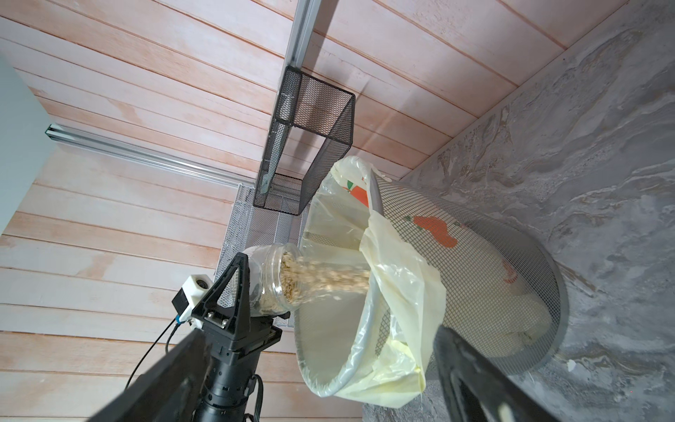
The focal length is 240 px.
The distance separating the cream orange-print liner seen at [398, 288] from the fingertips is nine centimetres.
